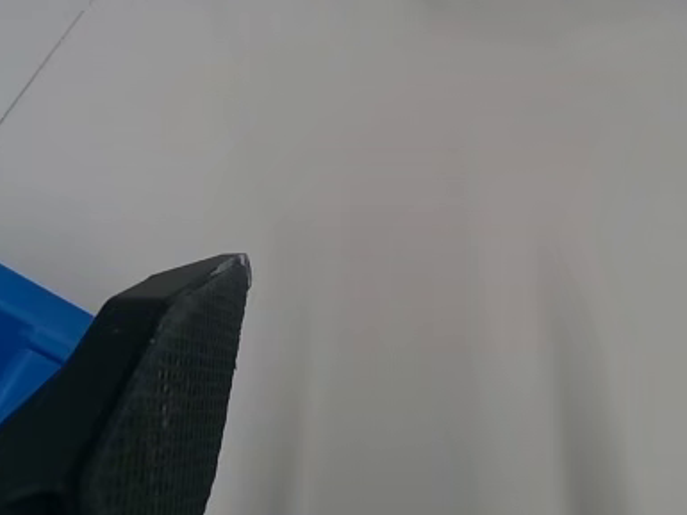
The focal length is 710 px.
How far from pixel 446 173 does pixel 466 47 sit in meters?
0.087

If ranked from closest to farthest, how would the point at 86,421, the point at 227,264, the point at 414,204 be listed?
the point at 86,421 → the point at 227,264 → the point at 414,204

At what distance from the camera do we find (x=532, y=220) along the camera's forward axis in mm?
249

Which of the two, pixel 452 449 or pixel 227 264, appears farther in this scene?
pixel 452 449

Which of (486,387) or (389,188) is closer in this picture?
(486,387)

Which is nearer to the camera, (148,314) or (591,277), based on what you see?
(148,314)

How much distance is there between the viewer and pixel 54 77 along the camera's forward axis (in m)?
0.391

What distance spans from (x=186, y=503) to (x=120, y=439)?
0.020m

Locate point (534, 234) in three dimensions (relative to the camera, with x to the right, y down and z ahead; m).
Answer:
(0.068, -0.008, 0.244)

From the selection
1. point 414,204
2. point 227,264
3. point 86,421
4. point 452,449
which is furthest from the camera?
point 414,204

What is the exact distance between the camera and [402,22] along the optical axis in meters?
0.352

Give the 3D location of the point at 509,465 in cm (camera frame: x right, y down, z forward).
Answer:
(4.6, 5.8, 19.5)

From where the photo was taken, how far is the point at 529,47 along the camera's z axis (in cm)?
31.6

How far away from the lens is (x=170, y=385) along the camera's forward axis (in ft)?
0.253

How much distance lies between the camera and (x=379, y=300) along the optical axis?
0.790ft

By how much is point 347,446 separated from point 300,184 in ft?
0.392

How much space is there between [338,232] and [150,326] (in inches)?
7.60

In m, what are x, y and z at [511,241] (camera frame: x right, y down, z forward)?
(0.059, -0.006, 0.245)

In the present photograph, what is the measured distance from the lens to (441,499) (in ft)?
0.637

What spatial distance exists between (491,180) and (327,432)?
0.376 ft

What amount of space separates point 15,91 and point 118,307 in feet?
1.201

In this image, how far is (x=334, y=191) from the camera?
28.4cm

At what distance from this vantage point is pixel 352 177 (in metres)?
0.287
